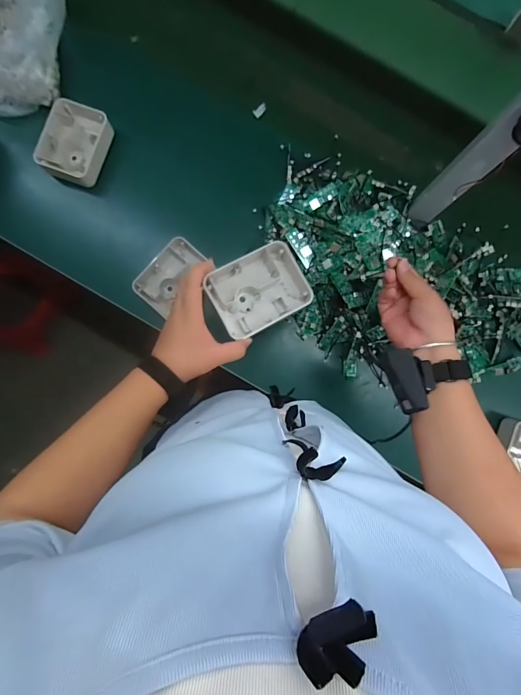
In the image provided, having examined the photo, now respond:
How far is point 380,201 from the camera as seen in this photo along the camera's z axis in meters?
0.629

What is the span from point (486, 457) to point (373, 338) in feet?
0.936

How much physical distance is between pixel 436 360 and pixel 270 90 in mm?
597

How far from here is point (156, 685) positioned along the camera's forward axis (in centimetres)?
15.0

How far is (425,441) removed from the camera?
39.8 centimetres

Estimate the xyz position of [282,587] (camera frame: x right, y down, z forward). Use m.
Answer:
(0.012, 0.126, 0.184)

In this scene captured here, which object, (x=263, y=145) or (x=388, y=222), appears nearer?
(x=388, y=222)

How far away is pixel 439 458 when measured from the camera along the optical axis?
1.256 feet

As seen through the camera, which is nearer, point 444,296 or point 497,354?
point 444,296

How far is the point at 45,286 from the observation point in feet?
3.634

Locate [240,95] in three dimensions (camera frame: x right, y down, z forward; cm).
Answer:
(-3.8, -47.4, 66.2)

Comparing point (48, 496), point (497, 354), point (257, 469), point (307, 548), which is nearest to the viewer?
point (307, 548)

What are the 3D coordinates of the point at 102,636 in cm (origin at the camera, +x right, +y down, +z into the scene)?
(-7.0, 12.7, 15.5)

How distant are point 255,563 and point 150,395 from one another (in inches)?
10.16

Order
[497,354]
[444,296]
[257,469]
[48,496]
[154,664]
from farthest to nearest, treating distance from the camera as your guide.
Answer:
[497,354], [444,296], [48,496], [257,469], [154,664]

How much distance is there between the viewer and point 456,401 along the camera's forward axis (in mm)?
389

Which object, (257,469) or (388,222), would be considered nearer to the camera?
(257,469)

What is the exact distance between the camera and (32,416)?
1263mm

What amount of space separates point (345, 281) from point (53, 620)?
54.7cm

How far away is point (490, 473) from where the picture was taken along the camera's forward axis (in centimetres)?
35.1

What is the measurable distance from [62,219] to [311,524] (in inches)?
28.40

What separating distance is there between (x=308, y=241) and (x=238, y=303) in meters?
0.205

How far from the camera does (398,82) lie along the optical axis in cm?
69.7
